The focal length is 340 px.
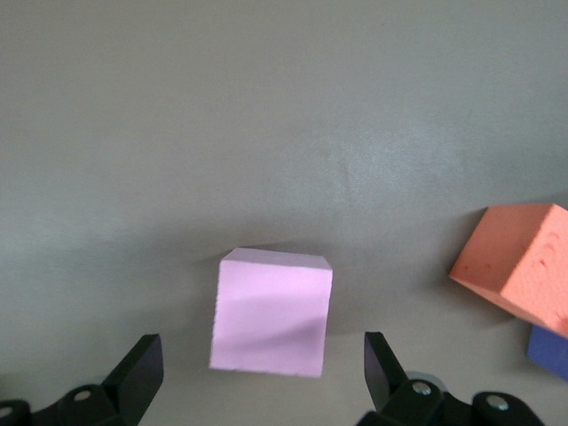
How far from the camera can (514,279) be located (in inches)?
7.49

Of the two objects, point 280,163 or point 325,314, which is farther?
point 280,163

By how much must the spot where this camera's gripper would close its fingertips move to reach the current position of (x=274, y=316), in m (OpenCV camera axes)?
(0.005, -0.005, 0.022)

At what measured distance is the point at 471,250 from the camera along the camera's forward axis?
23.5 cm

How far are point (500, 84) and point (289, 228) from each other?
182mm

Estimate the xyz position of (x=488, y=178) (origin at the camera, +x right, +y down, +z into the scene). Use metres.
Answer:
(0.145, -0.026, 0.244)

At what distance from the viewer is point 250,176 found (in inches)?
9.54

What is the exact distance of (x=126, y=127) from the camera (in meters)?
0.241

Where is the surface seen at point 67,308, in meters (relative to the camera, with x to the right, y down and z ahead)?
(-0.156, 0.067, 0.243)

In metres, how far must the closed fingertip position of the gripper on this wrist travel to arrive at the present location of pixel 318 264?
0.057

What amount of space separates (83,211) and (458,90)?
0.917 ft

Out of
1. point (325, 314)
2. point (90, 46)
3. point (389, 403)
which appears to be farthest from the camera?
point (90, 46)

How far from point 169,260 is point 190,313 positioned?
4.1cm

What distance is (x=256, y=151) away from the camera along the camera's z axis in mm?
242

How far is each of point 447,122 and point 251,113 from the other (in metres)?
0.139

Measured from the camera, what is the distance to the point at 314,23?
24.0 centimetres

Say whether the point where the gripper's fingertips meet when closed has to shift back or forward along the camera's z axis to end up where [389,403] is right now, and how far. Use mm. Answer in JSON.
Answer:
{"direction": "back", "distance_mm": 66}

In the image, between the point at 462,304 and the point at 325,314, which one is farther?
the point at 462,304

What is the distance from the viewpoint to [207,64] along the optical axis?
240 millimetres

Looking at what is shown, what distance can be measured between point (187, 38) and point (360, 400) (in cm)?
28.6

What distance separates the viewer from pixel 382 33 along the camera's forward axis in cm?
24.0

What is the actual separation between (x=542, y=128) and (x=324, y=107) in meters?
0.157

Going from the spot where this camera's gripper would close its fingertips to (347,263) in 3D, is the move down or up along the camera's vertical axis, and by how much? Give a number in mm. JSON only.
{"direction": "up", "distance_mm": 25}

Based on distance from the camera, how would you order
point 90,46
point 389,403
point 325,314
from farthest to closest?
point 90,46 → point 325,314 → point 389,403

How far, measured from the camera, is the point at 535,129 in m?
0.243

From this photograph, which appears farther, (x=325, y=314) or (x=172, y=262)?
(x=172, y=262)

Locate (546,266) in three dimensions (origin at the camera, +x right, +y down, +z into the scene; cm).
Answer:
(14.5, 2.9, 18.9)
